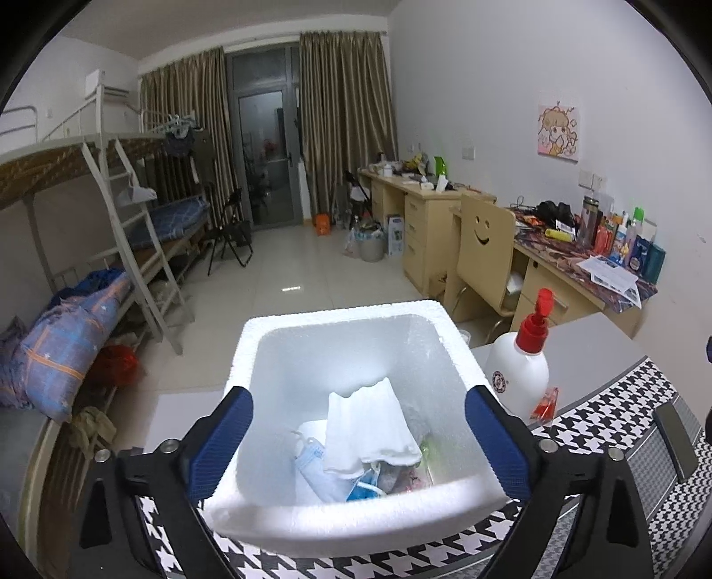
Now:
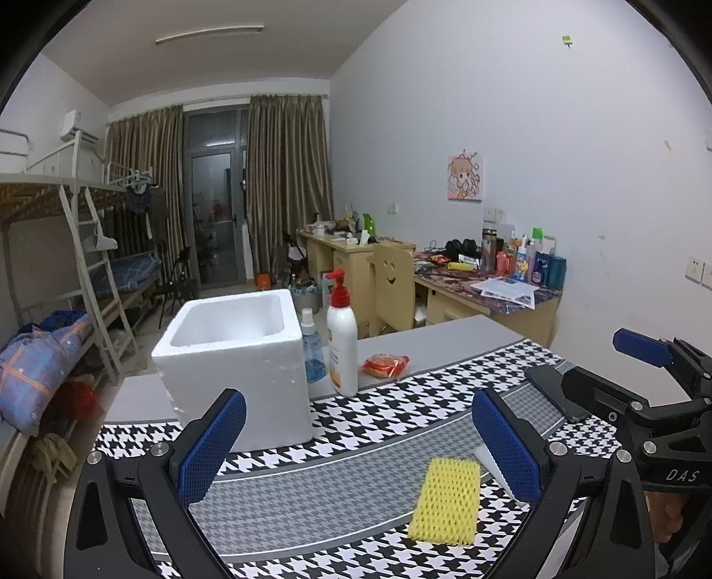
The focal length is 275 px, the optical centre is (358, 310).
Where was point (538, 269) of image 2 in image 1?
[637, 255]
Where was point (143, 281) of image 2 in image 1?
[190, 227]
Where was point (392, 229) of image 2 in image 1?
[468, 176]
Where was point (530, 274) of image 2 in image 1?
[628, 259]
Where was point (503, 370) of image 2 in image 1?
[636, 405]
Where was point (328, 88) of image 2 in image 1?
[386, 25]
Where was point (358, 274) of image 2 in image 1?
[435, 223]
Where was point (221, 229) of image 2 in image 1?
[274, 167]
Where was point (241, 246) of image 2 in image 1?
[297, 185]
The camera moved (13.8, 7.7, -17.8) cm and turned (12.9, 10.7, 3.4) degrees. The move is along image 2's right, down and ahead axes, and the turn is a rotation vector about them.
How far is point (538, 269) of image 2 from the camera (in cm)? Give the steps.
Match in image 1: (637, 255)
Lens distortion: too large to triangulate
Estimated depth ≈ 105.2 cm
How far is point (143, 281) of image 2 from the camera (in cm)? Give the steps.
Match in image 1: (190, 227)
Lens distortion: too large to triangulate
Estimated depth ≈ 230.7 cm
